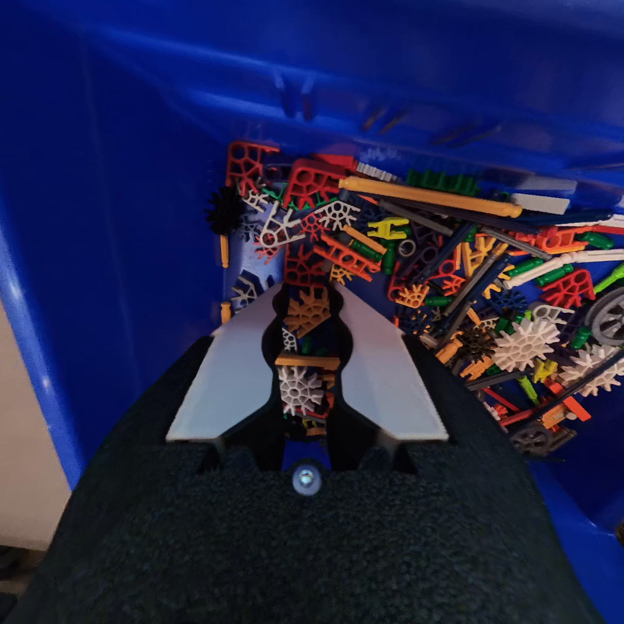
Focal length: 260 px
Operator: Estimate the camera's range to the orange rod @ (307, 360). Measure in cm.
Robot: I'd estimate 16.2 cm.
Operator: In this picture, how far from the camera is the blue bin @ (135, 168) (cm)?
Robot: 7.5 cm or so.
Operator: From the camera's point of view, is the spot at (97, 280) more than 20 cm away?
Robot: No.
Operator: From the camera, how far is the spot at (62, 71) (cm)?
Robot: Maybe 5.3 cm.
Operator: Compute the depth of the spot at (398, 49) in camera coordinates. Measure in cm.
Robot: 4.5 cm.
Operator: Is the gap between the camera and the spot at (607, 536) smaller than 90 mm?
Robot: No.
